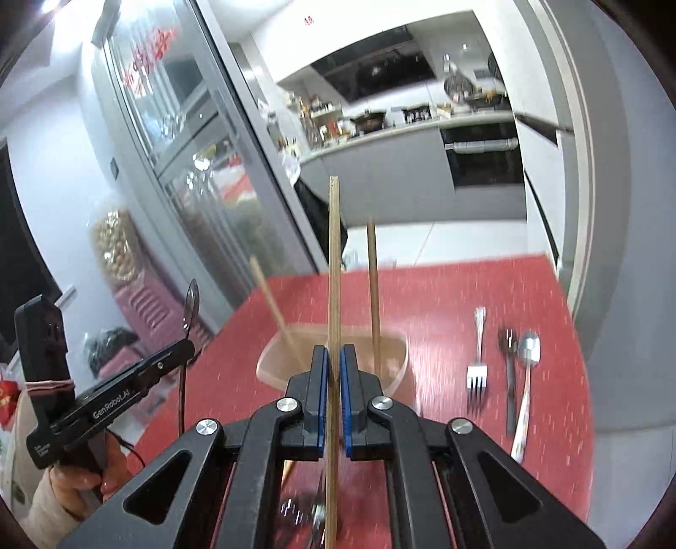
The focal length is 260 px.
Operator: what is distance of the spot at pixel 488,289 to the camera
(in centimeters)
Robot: About 40.7 centimeters
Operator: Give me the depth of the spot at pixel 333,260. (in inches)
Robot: About 5.6 inches
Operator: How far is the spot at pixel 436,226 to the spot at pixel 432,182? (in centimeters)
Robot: About 35.1 centimeters
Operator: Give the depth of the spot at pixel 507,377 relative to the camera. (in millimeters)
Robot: About 267 millimeters
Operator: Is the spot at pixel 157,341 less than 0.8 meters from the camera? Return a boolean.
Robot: False
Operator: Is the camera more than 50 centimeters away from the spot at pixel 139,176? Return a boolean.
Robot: True
